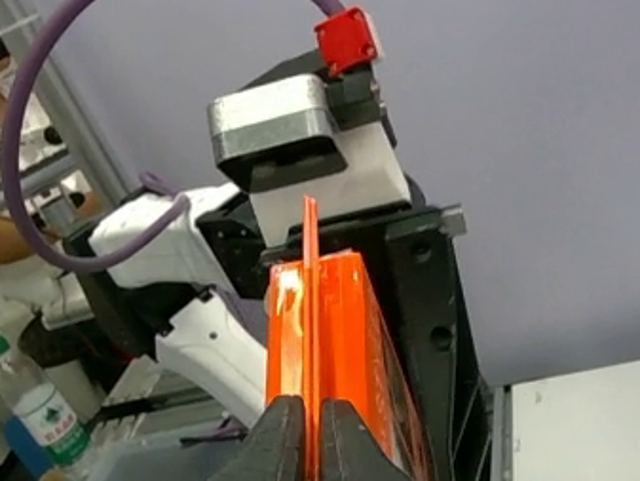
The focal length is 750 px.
pixel <612, 390> distance to camera - 73.8 centimeters.
less depth (pixel <306, 147> vs pixel <563, 356>) - Pixel <306, 147>.
camera-nearest of pixel <443, 164> and pixel <166, 208> - Pixel <166, 208>.
measured depth of pixel <456, 166> - 74.4 centimeters.
pixel <82, 57> depth - 75.1 centimeters.
point-to-point distance pixel <82, 57>–pixel <306, 147> - 56.5 centimeters.
